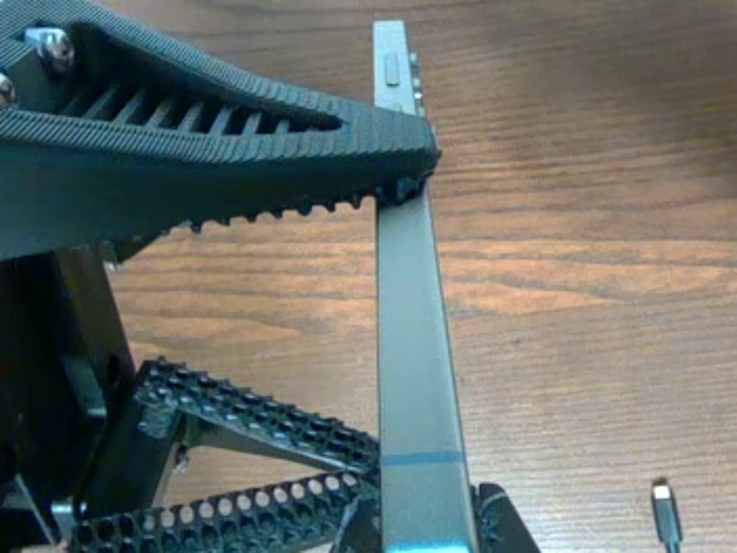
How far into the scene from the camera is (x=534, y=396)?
0.377m

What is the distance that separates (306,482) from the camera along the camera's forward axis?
14.6 cm

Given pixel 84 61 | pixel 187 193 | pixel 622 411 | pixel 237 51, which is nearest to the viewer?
pixel 187 193

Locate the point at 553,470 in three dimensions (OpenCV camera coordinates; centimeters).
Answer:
(10.3, 10.7, 36.6)

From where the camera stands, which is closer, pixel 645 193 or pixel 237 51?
pixel 645 193

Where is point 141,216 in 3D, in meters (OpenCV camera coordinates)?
(-0.031, -0.008, 0.095)

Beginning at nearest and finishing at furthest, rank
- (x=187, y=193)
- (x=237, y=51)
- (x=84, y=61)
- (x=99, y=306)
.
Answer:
(x=187, y=193), (x=84, y=61), (x=99, y=306), (x=237, y=51)

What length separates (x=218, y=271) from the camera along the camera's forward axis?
1.428 feet

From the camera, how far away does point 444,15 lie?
0.439 m

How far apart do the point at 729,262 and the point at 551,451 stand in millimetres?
146

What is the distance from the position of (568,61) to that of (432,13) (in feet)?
0.306

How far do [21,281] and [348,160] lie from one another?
0.076m

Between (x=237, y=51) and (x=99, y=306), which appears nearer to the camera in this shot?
(x=99, y=306)

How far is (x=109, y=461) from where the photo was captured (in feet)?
0.501

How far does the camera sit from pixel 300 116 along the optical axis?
0.113 m

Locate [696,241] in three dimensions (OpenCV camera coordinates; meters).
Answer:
(0.187, -0.020, 0.375)

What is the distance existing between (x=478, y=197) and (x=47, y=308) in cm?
30.1

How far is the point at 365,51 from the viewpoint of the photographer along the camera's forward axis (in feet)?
1.460

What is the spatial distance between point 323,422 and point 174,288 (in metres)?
0.301

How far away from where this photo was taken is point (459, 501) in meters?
0.074

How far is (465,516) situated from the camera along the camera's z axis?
0.238ft

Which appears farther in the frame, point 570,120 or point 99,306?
point 570,120

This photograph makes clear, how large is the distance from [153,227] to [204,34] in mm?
418
